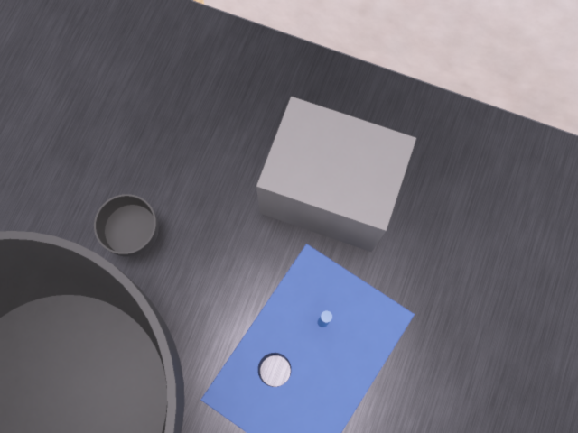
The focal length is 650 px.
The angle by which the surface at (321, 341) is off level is 0 degrees.
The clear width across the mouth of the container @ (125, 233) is 3.8 cm.
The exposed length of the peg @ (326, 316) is 3.5 cm.
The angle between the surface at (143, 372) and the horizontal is 0 degrees.
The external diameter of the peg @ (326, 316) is 0.6 cm.
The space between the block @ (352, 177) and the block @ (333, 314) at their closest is 1.9 cm.
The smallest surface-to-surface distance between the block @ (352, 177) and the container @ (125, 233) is 6.9 cm.
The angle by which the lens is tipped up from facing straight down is 14 degrees.
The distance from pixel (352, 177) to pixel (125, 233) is 16.3 cm.
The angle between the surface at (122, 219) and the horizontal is 0 degrees.
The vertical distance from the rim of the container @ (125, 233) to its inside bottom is 1.7 cm.
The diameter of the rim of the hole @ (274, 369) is 2.0 cm.
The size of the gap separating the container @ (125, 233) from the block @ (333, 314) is 8.9 cm.
